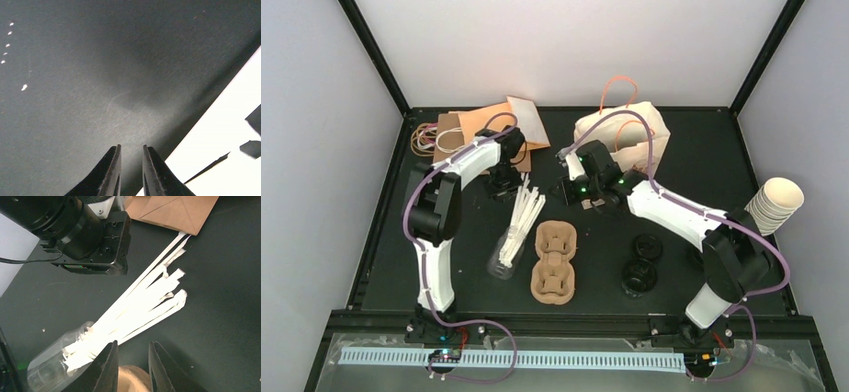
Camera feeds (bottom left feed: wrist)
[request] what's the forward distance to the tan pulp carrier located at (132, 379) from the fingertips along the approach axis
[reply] Around 4.4 cm to go.
